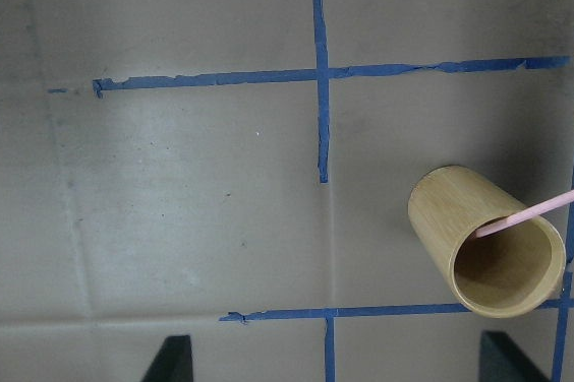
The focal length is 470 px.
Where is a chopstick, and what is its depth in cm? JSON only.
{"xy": [535, 211], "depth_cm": 31.0}
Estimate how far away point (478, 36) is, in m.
0.41
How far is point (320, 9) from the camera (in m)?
0.41
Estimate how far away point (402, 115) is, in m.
0.43
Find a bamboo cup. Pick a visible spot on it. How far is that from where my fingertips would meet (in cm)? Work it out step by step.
Where the fingertips would meet: pixel (334, 347), depth ≈ 16.0 cm
Bamboo cup: pixel (490, 255), depth ≈ 41.0 cm
Forward = object depth − fingertip depth = 41.0 − 16.0 = 25.0 cm
Right of the fingertips ≈ 15.3 cm
Down from the fingertips ≈ 1.4 cm
Total distance = √(forward² + right² + down²) = √(25.0² + 15.3² + 1.4²) = 29.3 cm
